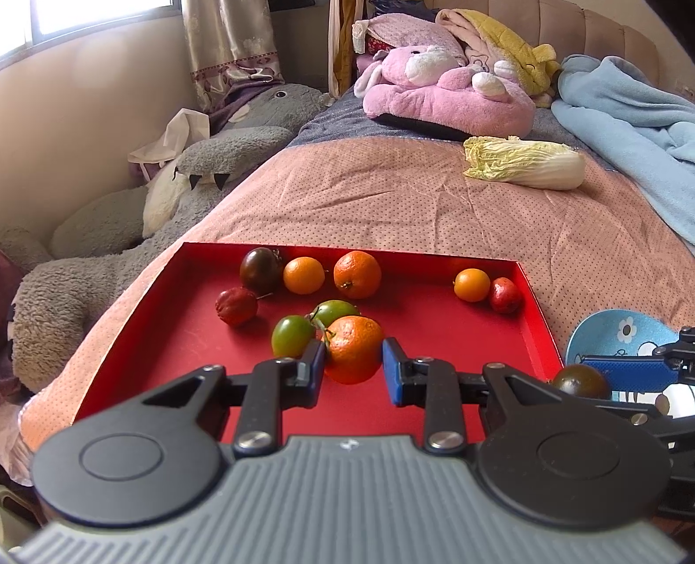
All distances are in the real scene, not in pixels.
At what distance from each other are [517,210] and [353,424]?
1.152 ft

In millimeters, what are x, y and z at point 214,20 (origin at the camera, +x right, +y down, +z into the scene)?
(-594, -1143, 1003)

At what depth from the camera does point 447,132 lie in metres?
0.540

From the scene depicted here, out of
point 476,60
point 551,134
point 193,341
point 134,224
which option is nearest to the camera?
point 193,341

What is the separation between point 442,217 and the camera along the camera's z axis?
386mm

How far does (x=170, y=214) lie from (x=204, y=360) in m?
0.701

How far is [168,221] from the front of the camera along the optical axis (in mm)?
779

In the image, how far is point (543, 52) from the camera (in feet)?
2.601

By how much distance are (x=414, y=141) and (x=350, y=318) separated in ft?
1.575

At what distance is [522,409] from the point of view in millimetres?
67

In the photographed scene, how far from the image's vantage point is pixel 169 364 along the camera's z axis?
0.748 ft

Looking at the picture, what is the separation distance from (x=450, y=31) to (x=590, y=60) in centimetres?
59.6

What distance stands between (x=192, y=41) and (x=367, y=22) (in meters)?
0.761

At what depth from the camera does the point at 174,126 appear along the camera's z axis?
3.002ft

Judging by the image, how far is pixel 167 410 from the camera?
0.066 m

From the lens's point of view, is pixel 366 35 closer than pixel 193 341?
No

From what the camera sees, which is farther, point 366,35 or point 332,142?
point 366,35

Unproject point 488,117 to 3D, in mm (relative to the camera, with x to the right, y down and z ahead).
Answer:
(250, -290, 489)

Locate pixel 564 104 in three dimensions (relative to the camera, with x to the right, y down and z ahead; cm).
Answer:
(75.5, -60.6, 82.2)

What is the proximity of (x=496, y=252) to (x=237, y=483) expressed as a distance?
0.352m

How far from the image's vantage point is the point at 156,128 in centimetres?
107.2

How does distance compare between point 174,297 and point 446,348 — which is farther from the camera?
point 174,297

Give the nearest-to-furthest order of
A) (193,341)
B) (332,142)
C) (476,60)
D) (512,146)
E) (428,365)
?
1. (428,365)
2. (193,341)
3. (512,146)
4. (332,142)
5. (476,60)
